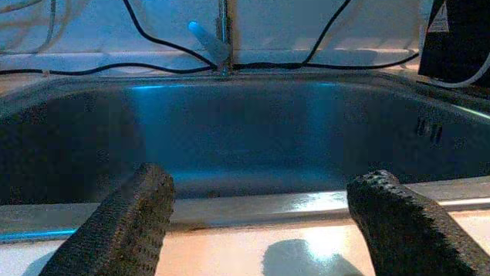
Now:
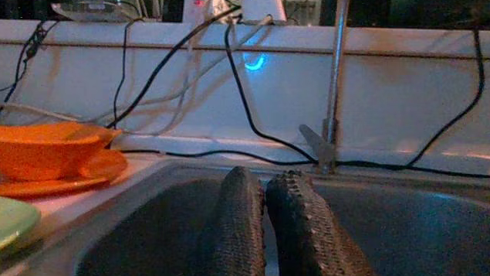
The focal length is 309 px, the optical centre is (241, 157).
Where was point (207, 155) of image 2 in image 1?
[99, 70]
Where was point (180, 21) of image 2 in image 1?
out of view
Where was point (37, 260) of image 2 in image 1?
out of view
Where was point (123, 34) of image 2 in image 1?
out of view
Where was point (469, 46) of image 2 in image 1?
out of view
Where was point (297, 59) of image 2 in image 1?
out of view
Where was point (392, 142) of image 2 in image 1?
[289, 41]
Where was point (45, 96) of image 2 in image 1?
out of view
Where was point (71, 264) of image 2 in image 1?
out of view
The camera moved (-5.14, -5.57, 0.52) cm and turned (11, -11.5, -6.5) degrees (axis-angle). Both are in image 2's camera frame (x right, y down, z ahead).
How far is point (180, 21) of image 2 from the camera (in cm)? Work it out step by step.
In image 1: out of view, so can't triangulate
Estimated depth ≈ 58.4 cm
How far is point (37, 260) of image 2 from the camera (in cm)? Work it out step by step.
In image 1: out of view, so can't triangulate
Estimated depth ≈ 21.5 cm
